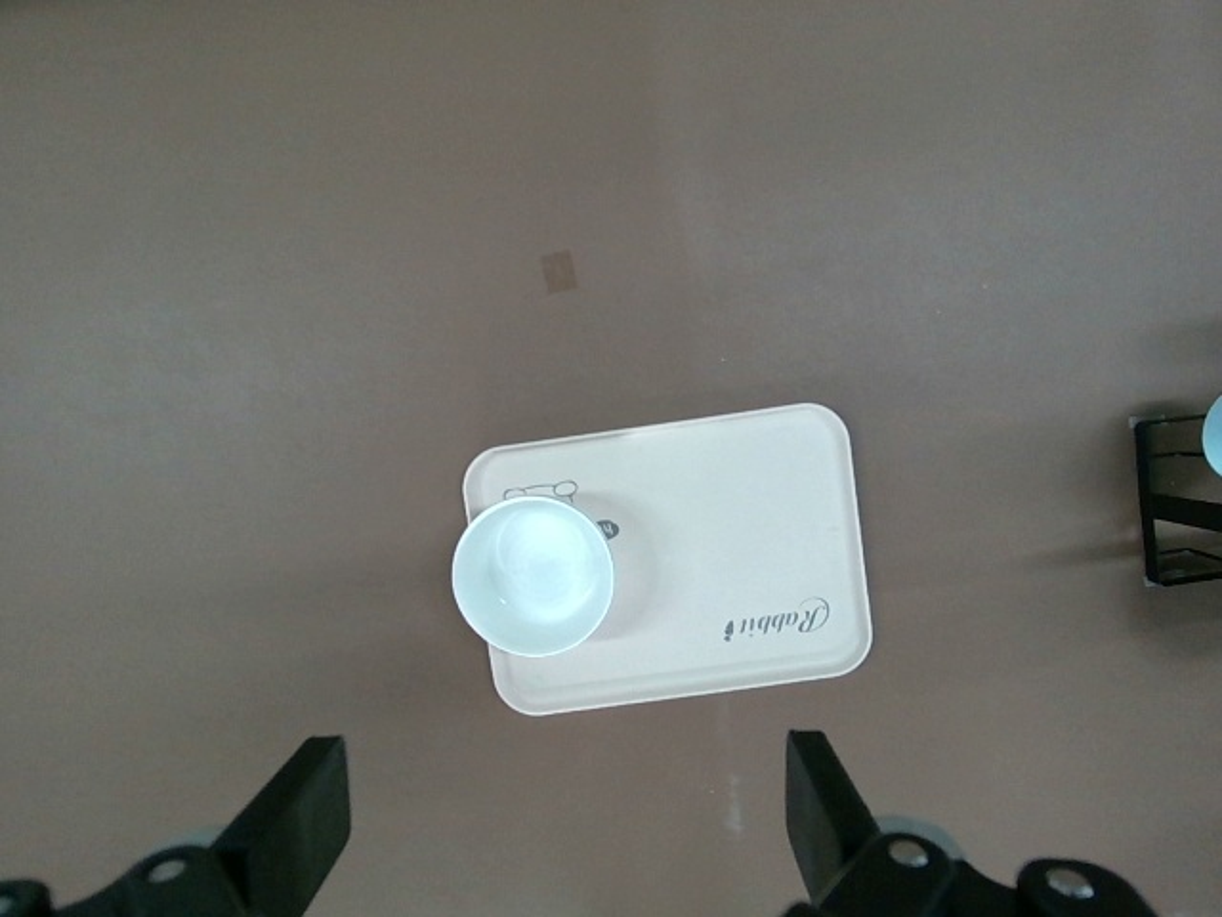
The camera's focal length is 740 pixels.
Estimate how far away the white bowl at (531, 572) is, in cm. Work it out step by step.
Real size ≈ 11.7 cm
Edges: (453, 576), (613, 576)
Size in the image = 613 − 453 = 160 px
Distance = focal length × real size ÷ size in the image = 740 × 11.7 ÷ 160 = 54.1 cm
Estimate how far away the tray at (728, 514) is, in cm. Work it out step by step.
Real size ≈ 21.6 cm
Edges: (651, 426), (687, 693)
Size in the image = √((687 − 651)² + (693 − 426)²) = 269 px
Distance = focal length × real size ÷ size in the image = 740 × 21.6 ÷ 269 = 59.4 cm
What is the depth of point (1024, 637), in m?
0.59
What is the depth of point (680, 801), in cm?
60.5
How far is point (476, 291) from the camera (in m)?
0.58
